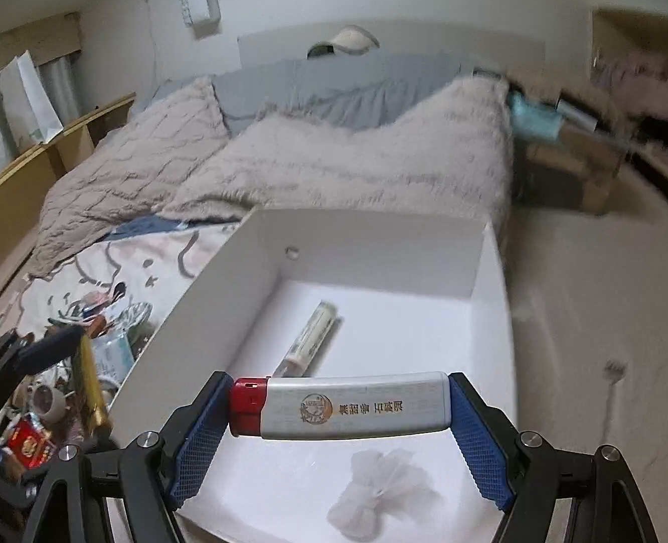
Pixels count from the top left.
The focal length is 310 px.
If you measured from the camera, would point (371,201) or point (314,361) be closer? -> Point (314,361).
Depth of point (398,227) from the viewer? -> ~31.8 cm.
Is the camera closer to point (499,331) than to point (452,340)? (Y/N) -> Y.
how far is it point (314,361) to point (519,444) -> ~26.7 cm.
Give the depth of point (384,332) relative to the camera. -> ~33.2 cm.
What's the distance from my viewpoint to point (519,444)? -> ~6.1 cm.
